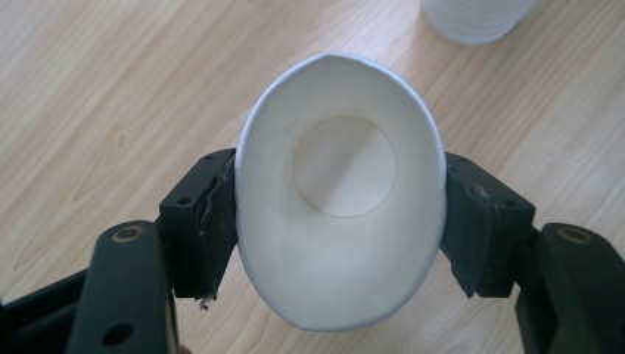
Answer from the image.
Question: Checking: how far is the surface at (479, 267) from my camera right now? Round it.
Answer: Its depth is about 8 centimeters.

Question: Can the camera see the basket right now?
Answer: No.

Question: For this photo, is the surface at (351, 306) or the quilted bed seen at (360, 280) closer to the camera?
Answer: I'd need a view that shows the quilted bed, and this one doesn't.

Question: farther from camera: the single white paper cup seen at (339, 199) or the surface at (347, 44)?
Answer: The surface at (347, 44) is further away.

